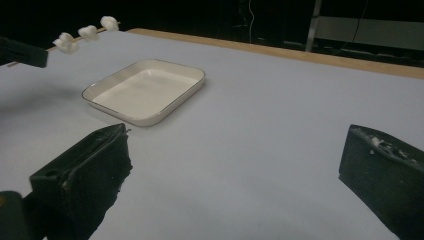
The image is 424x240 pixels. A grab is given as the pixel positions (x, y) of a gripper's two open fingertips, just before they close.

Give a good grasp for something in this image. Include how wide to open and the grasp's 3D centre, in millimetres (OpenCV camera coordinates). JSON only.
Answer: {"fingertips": [[85, 121], [122, 105]], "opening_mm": 53, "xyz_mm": [-149, -9, 302]}

